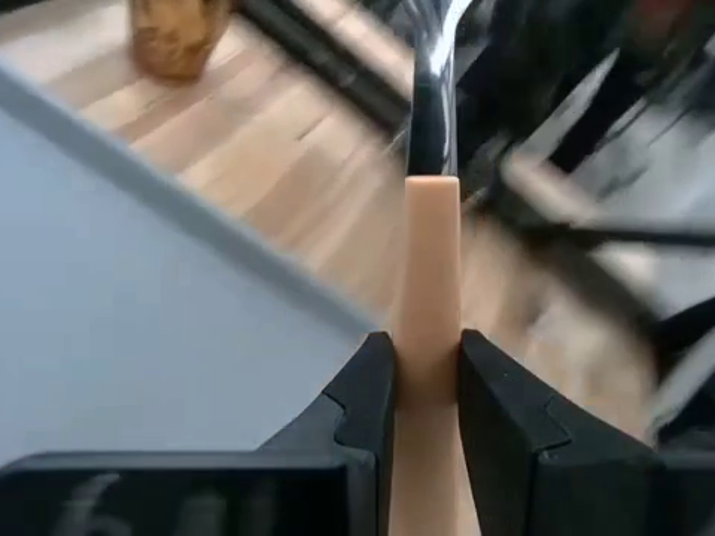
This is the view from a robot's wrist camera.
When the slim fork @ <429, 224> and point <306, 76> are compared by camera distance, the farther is point <306, 76>.
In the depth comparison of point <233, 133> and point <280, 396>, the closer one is point <280, 396>.
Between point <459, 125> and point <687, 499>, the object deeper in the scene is point <459, 125>.
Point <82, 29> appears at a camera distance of 429 millimetres.
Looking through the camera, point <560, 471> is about 53 millimetres away.
